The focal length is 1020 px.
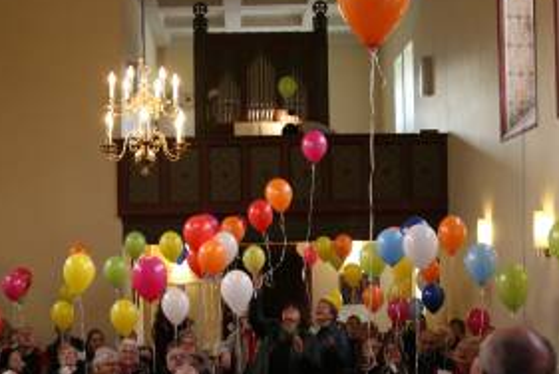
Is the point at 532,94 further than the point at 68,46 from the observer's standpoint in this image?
No

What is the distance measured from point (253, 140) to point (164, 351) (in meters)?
3.55

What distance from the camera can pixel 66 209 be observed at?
14.7 meters

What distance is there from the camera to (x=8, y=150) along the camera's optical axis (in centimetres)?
1485

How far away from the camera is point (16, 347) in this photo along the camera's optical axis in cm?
1120

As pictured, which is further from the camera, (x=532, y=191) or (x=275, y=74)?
(x=275, y=74)

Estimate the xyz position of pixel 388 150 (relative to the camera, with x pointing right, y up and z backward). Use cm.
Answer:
(158, 52, -1491)

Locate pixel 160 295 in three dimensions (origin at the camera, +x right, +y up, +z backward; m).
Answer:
(-1.20, -1.08, -10.12)

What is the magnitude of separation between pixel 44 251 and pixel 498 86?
22.5 feet

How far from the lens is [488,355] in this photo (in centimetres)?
248

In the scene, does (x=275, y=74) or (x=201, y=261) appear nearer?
(x=201, y=261)

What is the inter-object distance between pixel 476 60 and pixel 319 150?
276cm

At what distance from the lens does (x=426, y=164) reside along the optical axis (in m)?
14.7

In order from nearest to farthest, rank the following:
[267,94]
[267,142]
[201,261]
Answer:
1. [201,261]
2. [267,142]
3. [267,94]

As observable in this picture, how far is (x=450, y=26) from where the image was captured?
14.7 m

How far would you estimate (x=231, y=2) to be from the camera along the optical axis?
19.5 meters

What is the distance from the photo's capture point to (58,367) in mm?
10920

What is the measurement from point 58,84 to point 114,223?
2.20m

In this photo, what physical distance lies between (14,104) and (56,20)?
1367 mm

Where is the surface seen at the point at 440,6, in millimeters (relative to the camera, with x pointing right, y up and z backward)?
(2370, 2641, -15406)

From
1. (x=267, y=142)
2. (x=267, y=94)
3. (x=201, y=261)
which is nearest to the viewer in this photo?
(x=201, y=261)

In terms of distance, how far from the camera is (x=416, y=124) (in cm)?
1768

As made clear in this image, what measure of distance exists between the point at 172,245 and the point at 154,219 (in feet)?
9.15
